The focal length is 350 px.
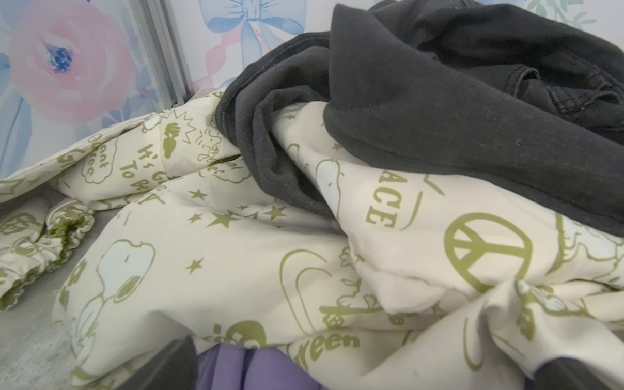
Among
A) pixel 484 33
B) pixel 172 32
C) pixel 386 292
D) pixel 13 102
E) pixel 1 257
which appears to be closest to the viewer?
pixel 386 292

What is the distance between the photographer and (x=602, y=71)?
18.4cm

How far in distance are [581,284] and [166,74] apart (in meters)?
0.52

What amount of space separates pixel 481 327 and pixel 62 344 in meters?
0.24

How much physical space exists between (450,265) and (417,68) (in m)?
0.07

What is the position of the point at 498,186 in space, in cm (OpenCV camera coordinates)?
(7.8, -0.3, 13.5)

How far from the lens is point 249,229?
17.4 cm

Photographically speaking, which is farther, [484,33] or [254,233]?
[484,33]

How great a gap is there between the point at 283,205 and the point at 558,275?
14.4 cm

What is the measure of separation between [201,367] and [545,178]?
185 millimetres

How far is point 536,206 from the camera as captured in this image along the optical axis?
12.8 centimetres

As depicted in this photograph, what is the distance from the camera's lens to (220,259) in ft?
0.53

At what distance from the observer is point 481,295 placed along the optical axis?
10.8 centimetres

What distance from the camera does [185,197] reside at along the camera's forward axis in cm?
20.4

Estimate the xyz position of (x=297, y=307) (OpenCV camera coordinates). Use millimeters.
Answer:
(-5, 45, 158)

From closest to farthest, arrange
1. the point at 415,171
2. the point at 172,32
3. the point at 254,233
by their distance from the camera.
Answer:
the point at 415,171 → the point at 254,233 → the point at 172,32

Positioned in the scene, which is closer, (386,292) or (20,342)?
(386,292)

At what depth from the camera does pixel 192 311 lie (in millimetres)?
156

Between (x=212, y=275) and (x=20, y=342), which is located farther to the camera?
(x=20, y=342)

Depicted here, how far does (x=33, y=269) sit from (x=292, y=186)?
0.621ft

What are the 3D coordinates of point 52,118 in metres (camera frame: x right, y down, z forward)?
(-0.248, -0.073, 0.372)

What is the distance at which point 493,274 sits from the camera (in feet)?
0.37

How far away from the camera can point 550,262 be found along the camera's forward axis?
0.12 meters
